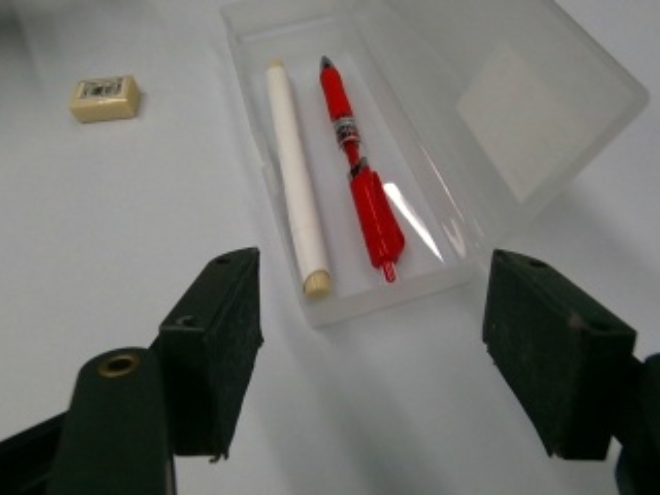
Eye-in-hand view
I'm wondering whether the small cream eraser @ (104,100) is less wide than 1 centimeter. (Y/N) N
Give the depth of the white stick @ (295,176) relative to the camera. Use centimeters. Maybe 20.1 centimeters.
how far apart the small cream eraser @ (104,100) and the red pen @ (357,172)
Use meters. They're about 0.146 meters apart.
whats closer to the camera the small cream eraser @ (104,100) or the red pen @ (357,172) Looks like the red pen.
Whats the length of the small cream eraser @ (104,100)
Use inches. Estimated 1.5 inches.
